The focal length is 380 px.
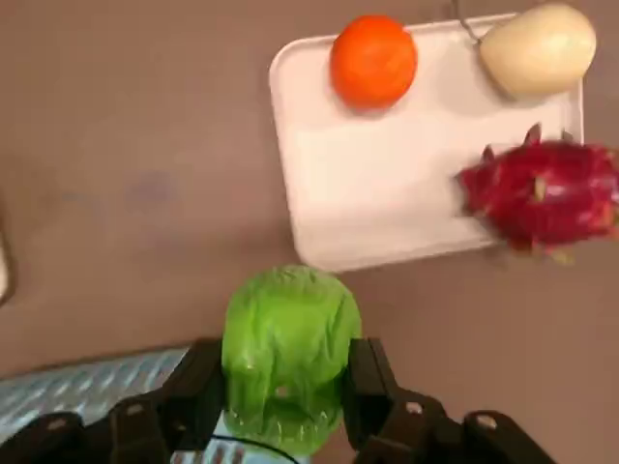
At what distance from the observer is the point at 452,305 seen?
0.395 m

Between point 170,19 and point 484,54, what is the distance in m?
0.288

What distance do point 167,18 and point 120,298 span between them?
0.863 feet

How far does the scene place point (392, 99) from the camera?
30.9 centimetres

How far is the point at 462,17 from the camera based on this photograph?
357 mm

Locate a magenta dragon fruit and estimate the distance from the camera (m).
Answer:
[543, 198], 0.300 m

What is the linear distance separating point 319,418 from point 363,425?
0.023m

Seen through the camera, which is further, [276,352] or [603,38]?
[603,38]

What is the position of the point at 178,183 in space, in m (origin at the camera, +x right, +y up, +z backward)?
(-0.126, 0.050, -0.352)

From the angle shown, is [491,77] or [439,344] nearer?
[491,77]

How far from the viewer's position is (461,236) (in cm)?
38.5

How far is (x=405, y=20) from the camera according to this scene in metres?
0.353

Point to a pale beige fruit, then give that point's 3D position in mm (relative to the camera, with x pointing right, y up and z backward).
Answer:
(539, 48), at (189, 156, -309)

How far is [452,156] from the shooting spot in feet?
1.227

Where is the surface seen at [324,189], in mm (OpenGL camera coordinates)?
(12, 45, -365)

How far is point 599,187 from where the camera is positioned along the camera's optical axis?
11.78 inches

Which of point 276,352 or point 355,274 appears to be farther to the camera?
point 355,274

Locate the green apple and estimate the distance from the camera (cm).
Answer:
[287, 344], 12.2 cm

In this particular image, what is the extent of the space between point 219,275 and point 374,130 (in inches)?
8.18

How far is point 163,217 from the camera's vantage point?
35.5 cm
